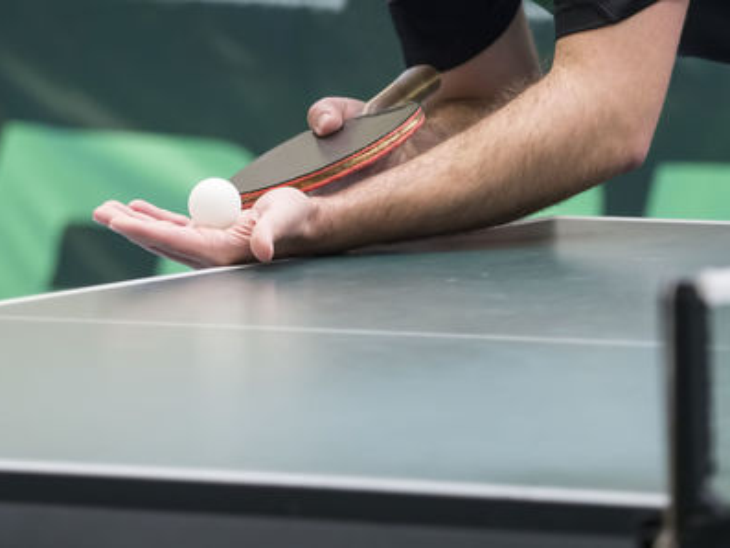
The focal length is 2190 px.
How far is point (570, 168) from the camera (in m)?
1.686
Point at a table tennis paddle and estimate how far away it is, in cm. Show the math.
Location: (344, 142)
Edges: (241, 197), (438, 85)
Size in pixels = sqrt((438 - 241)^2 + (197 - 85)^2) = 227 px
Real size ≈ 17.5 cm
Depth = focal length * real size / size in pixels = 2190 * 17.5 / 227 = 168.8 cm
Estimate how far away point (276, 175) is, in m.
1.677
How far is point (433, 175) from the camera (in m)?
1.655
